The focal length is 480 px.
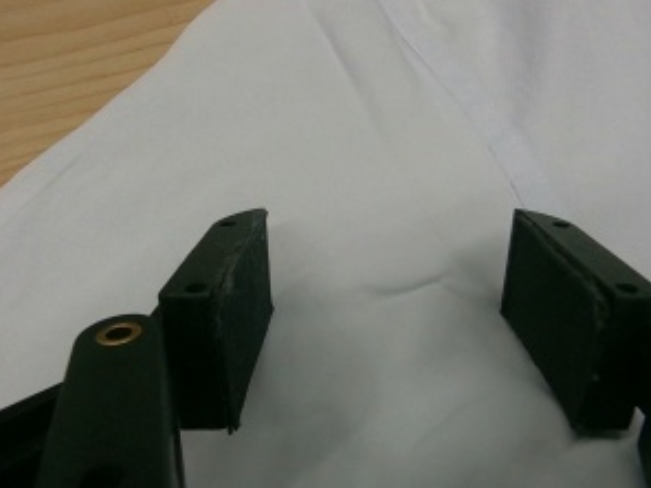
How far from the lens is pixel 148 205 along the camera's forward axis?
0.415 ft

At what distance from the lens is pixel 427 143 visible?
13.4 cm

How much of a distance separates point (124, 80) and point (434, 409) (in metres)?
0.13

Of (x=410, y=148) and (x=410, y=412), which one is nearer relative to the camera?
(x=410, y=412)

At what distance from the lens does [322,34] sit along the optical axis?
0.16m

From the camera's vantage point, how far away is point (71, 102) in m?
0.15

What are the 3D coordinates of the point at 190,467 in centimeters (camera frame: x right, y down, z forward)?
(-2.6, 4.3, 9.3)

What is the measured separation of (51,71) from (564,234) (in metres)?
0.16

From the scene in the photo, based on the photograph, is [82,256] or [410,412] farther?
[82,256]

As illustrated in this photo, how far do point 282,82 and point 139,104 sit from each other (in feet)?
0.14

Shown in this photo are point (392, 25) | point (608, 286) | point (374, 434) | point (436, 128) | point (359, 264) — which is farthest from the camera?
point (392, 25)

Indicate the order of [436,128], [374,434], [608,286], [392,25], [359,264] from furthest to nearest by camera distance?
[392,25] → [436,128] → [359,264] → [374,434] → [608,286]

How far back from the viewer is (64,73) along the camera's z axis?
154 mm

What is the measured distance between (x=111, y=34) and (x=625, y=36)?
169 millimetres

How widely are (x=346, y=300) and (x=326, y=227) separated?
0.067 feet

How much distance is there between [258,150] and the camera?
5.30 inches

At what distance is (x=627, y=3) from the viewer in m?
0.15

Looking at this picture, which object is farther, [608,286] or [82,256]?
[82,256]

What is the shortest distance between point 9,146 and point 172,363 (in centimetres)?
10.5

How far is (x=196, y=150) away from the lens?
0.14 metres

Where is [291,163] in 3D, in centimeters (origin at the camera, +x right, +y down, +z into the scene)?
(-0.9, -2.2, 13.2)

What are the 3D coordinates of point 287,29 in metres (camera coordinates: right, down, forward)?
(-0.013, -0.072, 0.162)

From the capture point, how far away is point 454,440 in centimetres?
9.3
